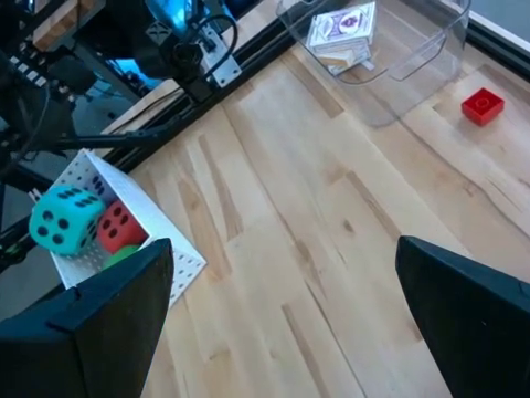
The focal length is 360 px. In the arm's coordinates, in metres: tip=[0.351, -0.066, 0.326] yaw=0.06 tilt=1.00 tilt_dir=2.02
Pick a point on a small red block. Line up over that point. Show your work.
Small red block: at (483, 106)
Where the gripper would land: (438, 364)
Gap right in the picture ≈ 0.116 m
Gap up in the picture ≈ 0.271 m
Picture right, in the arm's axes = (cos(yaw), sin(yaw)) = (cos(0.06), sin(0.06)) = (0.998, 0.060)
Picture up, in the arm's axes = (-sin(yaw), cos(yaw)) = (-0.060, 0.998)
Move = gap right × picture right + gap up × picture up = 0.116 × (0.998, 0.060) + 0.271 × (-0.060, 0.998) = (0.100, 0.277) m
Target = tip + move = (0.351, -0.066) + (0.100, 0.277) = (0.451, 0.211) m
Distance to move = √(0.100² + 0.277²) = 0.294 m
Lined up already (within 0.02 m)? 0.294 ≥ 0.02, so no
